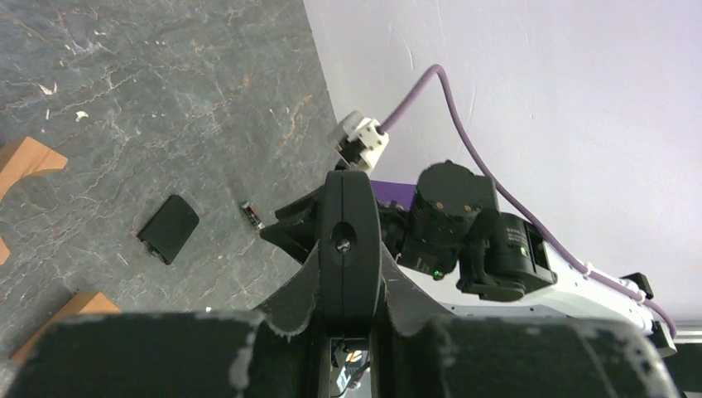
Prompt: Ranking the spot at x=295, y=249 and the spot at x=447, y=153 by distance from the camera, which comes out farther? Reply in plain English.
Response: Of the spot at x=295, y=249 and the spot at x=447, y=153, the more remote from the camera is the spot at x=447, y=153.

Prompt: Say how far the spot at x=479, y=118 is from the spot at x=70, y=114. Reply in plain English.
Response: distance from the spot at x=479, y=118 to the spot at x=70, y=114 is roughly 0.652 m

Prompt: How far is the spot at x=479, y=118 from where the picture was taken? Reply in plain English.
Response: The camera sees the spot at x=479, y=118 at a depth of 0.714 m.

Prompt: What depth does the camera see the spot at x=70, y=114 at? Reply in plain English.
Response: The spot at x=70, y=114 appears at a camera distance of 0.263 m.

